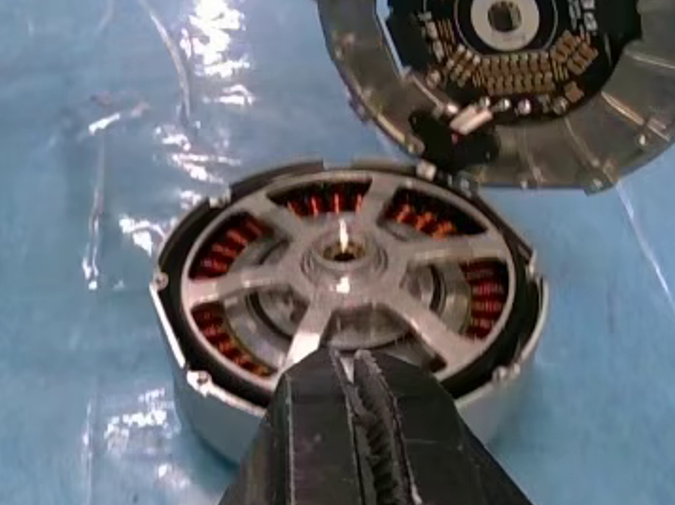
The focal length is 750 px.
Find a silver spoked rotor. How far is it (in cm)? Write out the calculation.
Position in the image: (275, 208)
Opposite edges: (181, 288), (513, 267)
Apparent span = √((513 − 181)² + (288 − 267)²) = 333 px
Physical span ≈ 8.0 cm
Distance from the camera = focal length × physical span / apparent span = 750 × 8.0 / 333 = 18.0 cm
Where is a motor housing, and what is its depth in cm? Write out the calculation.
Position in the image: (235, 400)
Opposite edges: (160, 322), (546, 287)
Apparent span = √((546 − 160)² + (322 − 287)²) = 388 px
Physical span ≈ 9.0 cm
Distance from the camera = focal length × physical span / apparent span = 750 × 9.0 / 388 = 17.4 cm
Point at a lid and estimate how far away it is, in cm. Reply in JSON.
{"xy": [526, 10], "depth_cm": 17.6}
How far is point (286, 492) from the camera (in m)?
0.07
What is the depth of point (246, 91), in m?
0.31
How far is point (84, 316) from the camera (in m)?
0.22
